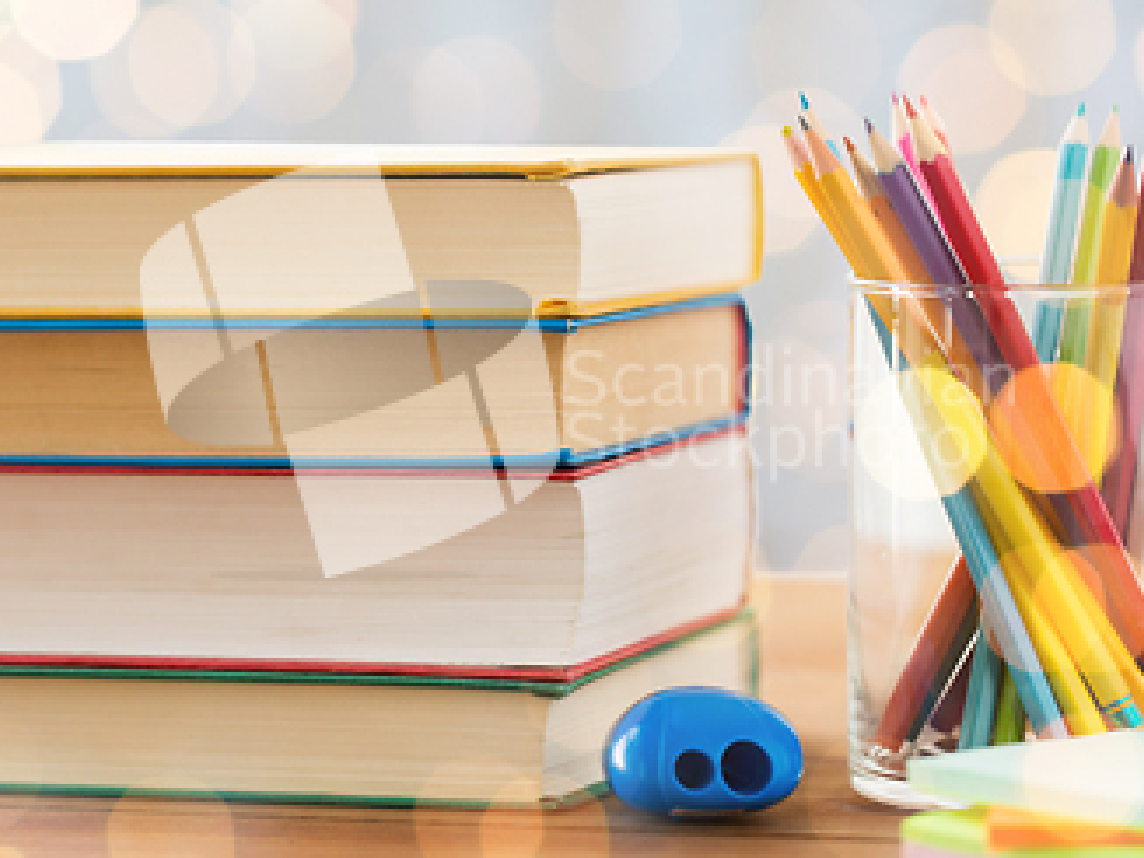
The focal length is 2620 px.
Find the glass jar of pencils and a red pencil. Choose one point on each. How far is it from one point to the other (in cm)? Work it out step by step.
Glass jar of pencils: at (1037, 516), depth ≈ 66.3 cm
Red pencil: at (1058, 436), depth ≈ 66.5 cm
Offset across the image ≈ 2.1 cm
Depth offset = 66.5 − 66.3 = 0.2 cm
Distance = √(offset across the image² + depth offset²) = √(2.1² + 0.2²) = 2.1 cm
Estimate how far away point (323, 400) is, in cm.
70.3
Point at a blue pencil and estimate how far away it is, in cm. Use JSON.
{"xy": [1061, 232], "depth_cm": 68.6}
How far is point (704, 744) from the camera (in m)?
0.67
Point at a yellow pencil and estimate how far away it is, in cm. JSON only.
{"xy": [1037, 558], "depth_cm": 66.0}
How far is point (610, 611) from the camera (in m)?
0.71
